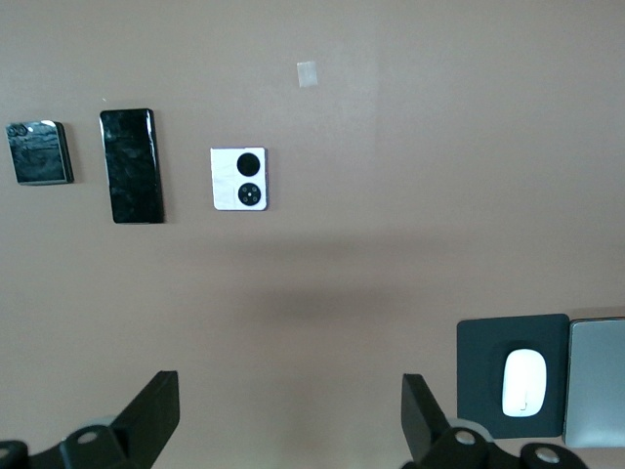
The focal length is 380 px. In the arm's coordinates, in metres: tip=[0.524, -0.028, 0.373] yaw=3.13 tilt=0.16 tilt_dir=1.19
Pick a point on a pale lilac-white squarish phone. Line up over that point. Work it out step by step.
Pale lilac-white squarish phone: at (238, 179)
Going straight down, the gripper lands at: (324, 219)
Gap right in the picture ≈ -0.116 m
Gap up in the picture ≈ 0.057 m
Picture right, in the arm's axes = (cos(yaw), sin(yaw)) = (cos(3.13), sin(3.13)) = (-1.000, 0.012)
Picture up, in the arm's axes = (-sin(yaw), cos(yaw)) = (-0.012, -1.000)
Move = gap right × picture right + gap up × picture up = -0.116 × (-1.000, 0.012) + 0.057 × (-0.012, -1.000) = (0.115, -0.058) m
New position = tip + move = (0.524, -0.028) + (0.115, -0.058) = (0.639, -0.086) m
Length of the move = √(0.115² + (-0.058)²) = 0.129 m
Lined up already (within 0.02 m)? 0.129 ≥ 0.02, so no
